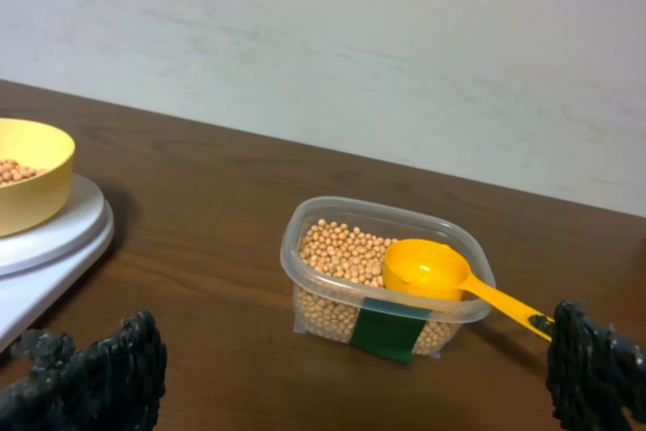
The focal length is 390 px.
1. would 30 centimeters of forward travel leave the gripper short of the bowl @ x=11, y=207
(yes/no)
No
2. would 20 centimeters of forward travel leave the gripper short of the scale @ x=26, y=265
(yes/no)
No
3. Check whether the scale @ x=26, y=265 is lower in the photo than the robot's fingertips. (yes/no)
No
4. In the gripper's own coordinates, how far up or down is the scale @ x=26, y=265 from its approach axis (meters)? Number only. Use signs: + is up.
-0.069
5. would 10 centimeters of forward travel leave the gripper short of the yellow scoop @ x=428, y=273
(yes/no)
Yes
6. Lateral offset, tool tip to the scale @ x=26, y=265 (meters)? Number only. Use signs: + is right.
-0.219
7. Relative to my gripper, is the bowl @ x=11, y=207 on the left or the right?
left
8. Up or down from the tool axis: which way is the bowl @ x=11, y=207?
down
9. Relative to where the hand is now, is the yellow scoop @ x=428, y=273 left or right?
right
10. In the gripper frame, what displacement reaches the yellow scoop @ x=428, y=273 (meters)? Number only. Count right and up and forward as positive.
0.059, -0.093, 0.178
